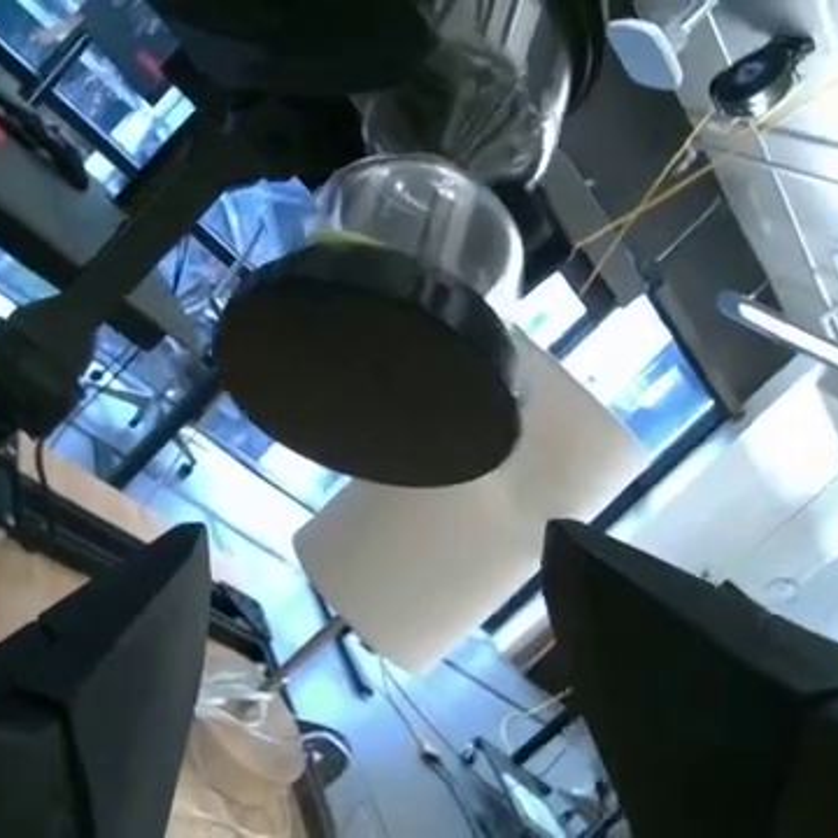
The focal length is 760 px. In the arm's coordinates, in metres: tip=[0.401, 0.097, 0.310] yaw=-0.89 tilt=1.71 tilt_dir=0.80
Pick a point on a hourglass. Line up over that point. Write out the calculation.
Hourglass: pixel (375, 350)
Spot straight below the gripper: (392, 546)
Gap right in the image ≈ -0.021 m
Gap up in the image ≈ -0.009 m (as if seen from straight overhead; perspective puts the point's pixel above the landing spot)
Image right, in the arm's axes = (cos(yaw), sin(yaw)) = (cos(-0.89), sin(-0.89)) = (0.629, -0.777)
Image up, in the arm's axes = (-sin(yaw), cos(yaw)) = (0.777, 0.629)
Move = gap right * image right + gap up * image up = -0.021 * (0.629, -0.777) + (-0.009) * (0.777, 0.629) = (-0.020, 0.011) m
New position = tip + move = (0.401, 0.097) + (-0.020, 0.011) = (0.381, 0.108) m
Length of the move = sqrt((-0.020)^2 + 0.011^2) = 0.023 m
Lined up already (within 0.02 m)? 0.023 >= 0.02, so no
